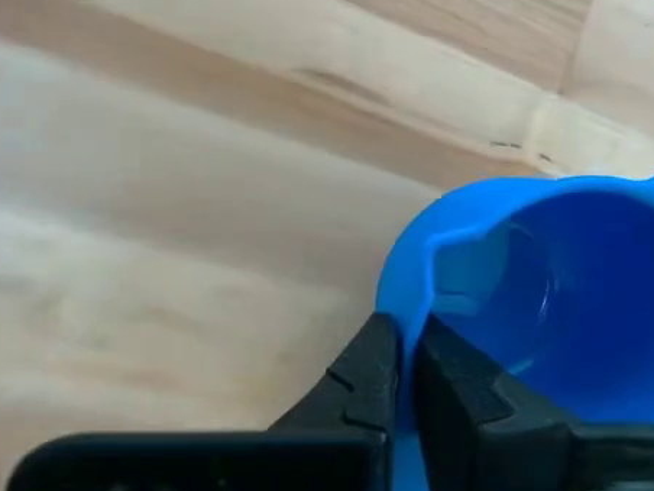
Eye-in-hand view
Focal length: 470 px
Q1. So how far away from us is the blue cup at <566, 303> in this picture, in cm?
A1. 13.8 cm

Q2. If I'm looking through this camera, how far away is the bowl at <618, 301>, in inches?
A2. 5.0 in

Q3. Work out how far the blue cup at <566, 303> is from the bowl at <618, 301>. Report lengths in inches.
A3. 0.6 in

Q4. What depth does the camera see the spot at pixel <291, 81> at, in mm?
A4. 146 mm

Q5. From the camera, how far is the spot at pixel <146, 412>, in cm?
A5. 15.7 cm

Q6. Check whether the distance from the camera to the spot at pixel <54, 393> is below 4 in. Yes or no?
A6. No

